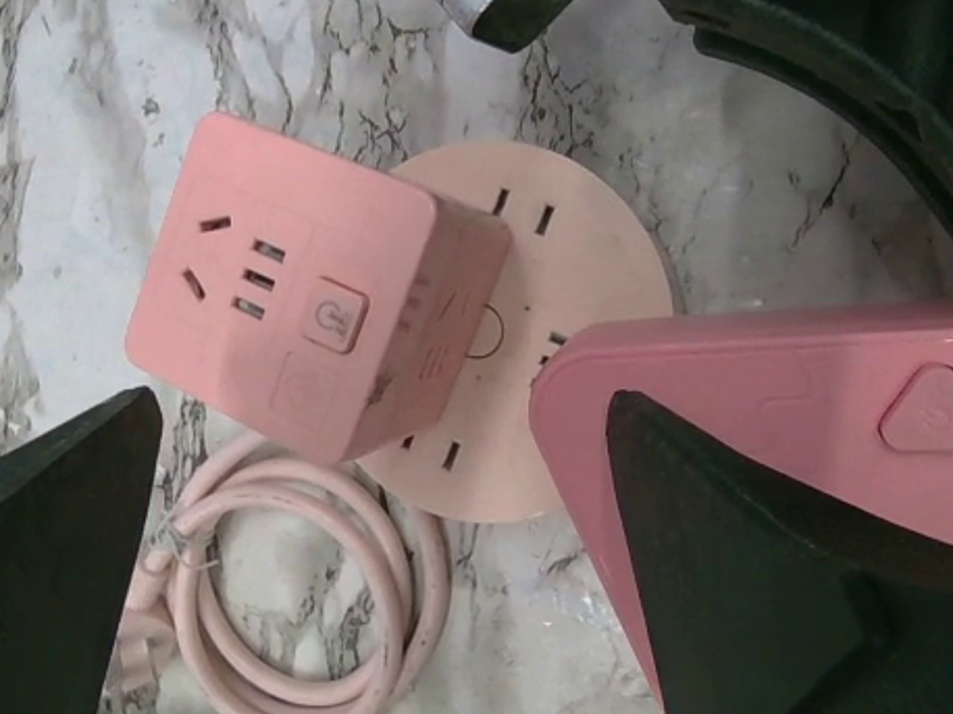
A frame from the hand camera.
**Question:** From where the camera sits, is the round peach socket disc near (583,265) closer or farther than the pink power strip near (929,417)?
**Answer:** farther

**Question:** The pink power strip near (929,417) doesn't move. Which direction in the frame, up or down, does the pink square adapter cube near (319,288) have to travel to reach it?
**Answer:** down

**Question:** quick one: in the image, would the pink power strip near (929,417) go down or up to get to the round peach socket disc near (583,265)?
**Answer:** up

**Question:** Imagine someone sliding the round peach socket disc near (583,265) over to the pink power strip near (929,417). Right or left, in the image?
**Answer:** right

**Question:** Which side of the image would the pink square adapter cube near (319,288) move toward on its way to the pink power strip near (929,417), the left or the right?
**Answer:** right

**Question:** Is the width of the pink square adapter cube near (319,288) shorter than 4 cm? True or false?
**Answer:** false

